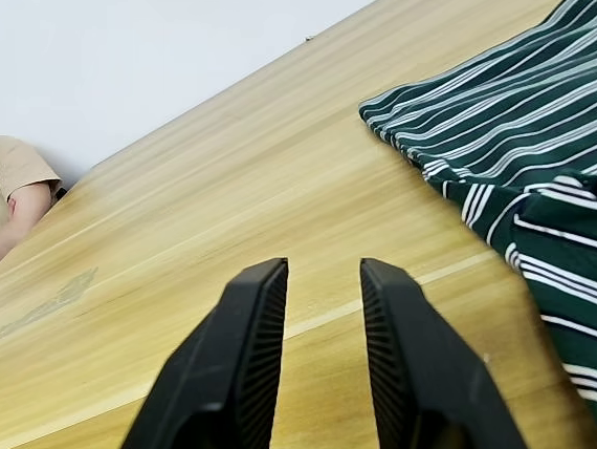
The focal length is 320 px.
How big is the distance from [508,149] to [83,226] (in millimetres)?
544

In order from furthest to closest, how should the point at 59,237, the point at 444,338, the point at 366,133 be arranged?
the point at 59,237
the point at 366,133
the point at 444,338

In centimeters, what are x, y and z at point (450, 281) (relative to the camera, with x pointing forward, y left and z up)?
(15.1, -7.5, -2.8)

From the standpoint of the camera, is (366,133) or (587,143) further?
(366,133)

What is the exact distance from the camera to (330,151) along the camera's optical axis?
301 mm

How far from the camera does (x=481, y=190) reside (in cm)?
15.7

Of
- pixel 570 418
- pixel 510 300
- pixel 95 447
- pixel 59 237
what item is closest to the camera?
pixel 570 418

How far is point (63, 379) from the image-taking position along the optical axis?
0.237 meters

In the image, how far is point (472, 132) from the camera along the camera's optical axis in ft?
0.708

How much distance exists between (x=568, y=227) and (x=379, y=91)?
0.264 m

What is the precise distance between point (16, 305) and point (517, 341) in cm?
49.3

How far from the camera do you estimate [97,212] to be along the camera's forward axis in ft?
1.670

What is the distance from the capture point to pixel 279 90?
52.0 cm

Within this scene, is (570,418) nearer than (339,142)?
Yes

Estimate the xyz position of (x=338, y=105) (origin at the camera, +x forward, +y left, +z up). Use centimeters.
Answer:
(36.9, -4.7, 13.7)

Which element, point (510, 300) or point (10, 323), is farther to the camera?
point (10, 323)

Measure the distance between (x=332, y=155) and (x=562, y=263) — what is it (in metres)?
0.202

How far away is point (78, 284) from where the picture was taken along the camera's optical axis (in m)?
0.343

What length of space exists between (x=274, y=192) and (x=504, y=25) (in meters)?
0.287

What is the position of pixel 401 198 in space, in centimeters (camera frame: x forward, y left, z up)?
(21.1, -7.0, 1.7)

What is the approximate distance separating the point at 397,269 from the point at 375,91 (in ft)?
1.039

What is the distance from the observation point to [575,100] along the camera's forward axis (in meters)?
0.188

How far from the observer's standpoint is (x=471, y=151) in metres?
0.204
